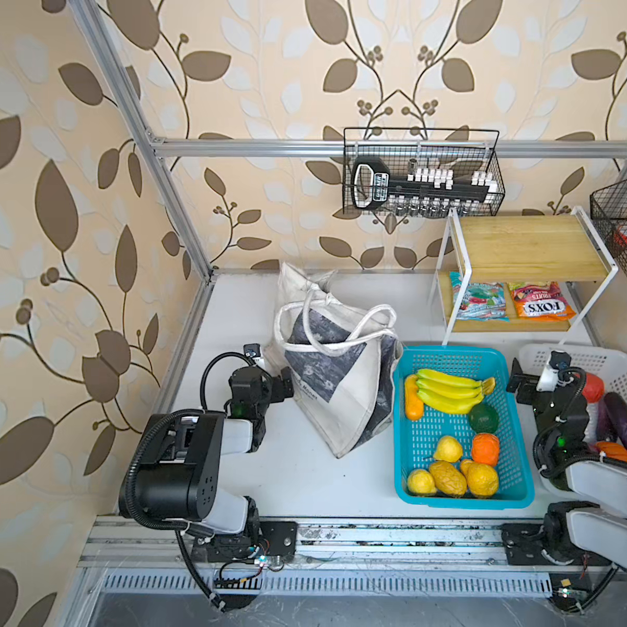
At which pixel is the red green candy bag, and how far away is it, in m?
(483, 301), 0.904 m
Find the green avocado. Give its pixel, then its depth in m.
(483, 418), 0.856 m
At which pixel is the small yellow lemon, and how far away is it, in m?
(420, 482), 0.780 m
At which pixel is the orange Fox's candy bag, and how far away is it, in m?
(535, 302), 0.908 m
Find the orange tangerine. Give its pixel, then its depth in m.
(486, 448), 0.818 m
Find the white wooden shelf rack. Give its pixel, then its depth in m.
(491, 247), 0.818 m
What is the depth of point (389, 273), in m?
1.263
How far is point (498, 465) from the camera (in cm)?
83.4
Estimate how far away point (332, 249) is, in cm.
120.0
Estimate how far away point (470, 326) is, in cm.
88.9
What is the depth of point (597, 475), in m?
0.572
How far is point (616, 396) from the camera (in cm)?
87.0
